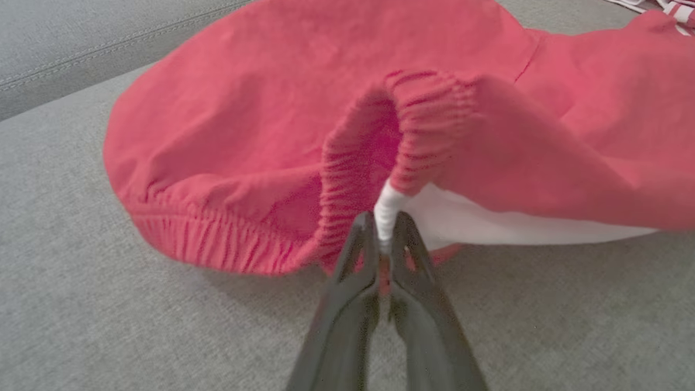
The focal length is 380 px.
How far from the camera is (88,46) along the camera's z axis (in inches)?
15.95

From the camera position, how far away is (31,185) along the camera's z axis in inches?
7.69

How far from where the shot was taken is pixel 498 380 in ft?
0.375

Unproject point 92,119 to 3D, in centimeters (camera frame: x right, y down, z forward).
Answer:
(-15.3, -4.6, 23.8)

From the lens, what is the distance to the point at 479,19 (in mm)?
209

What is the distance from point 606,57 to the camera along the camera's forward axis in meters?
0.178

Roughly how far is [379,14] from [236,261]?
138 millimetres

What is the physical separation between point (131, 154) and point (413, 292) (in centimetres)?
10.3

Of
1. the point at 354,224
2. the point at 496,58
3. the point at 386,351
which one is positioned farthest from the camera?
the point at 496,58

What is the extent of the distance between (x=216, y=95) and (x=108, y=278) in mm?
81

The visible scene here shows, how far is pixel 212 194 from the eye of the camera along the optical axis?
0.374 feet

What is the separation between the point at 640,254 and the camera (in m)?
0.138

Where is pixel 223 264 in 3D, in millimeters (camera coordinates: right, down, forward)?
(-37, 21, 117)

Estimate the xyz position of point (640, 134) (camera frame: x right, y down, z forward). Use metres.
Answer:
(0.122, -0.025, 0.145)

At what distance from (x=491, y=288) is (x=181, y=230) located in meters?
0.105

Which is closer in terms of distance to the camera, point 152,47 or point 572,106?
point 572,106

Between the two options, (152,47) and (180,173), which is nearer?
(180,173)

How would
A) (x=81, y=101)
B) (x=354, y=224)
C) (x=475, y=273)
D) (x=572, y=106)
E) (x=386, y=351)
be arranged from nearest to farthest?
(x=354, y=224) → (x=386, y=351) → (x=475, y=273) → (x=572, y=106) → (x=81, y=101)

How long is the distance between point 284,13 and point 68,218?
13.0 centimetres

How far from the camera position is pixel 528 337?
0.122m

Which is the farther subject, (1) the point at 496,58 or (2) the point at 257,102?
(1) the point at 496,58

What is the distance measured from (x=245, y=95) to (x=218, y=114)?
0.013 m

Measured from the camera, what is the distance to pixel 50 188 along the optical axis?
0.191 metres
